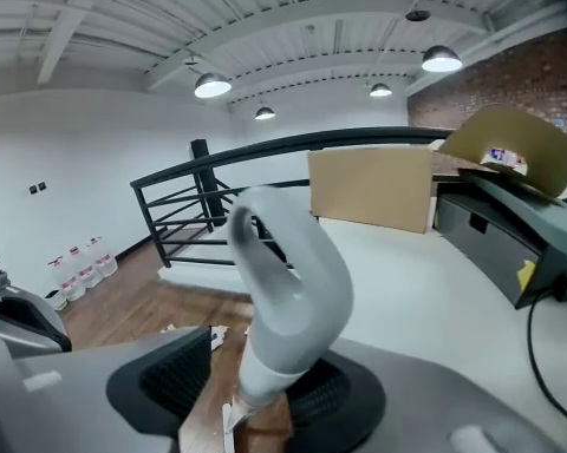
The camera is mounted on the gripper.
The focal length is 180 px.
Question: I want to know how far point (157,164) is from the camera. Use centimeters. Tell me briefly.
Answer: The distance from the camera to point (157,164) is 262.1 centimeters.

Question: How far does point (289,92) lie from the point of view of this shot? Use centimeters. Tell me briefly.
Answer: Point (289,92) lies at roughly 490.5 centimeters from the camera.

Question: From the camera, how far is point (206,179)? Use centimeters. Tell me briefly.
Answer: Relative to the camera, point (206,179) sits at a depth of 210.8 centimeters.

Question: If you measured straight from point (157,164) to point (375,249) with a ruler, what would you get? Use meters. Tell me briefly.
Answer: The 3D distance between point (157,164) and point (375,249) comes to 3.526 meters.

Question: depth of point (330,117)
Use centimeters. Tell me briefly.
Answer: The camera sees point (330,117) at a depth of 504.2 centimeters.

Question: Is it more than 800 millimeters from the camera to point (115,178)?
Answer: yes

